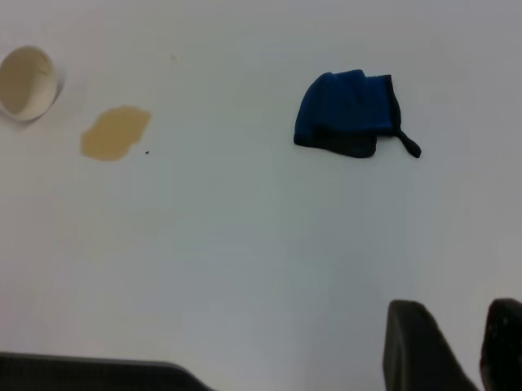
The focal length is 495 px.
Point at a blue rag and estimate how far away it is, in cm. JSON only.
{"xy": [347, 114], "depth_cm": 60.9}
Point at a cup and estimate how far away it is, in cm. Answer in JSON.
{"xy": [28, 83], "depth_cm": 64.6}
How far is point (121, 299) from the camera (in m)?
0.505
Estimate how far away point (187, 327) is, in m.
0.487
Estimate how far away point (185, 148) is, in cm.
60.7
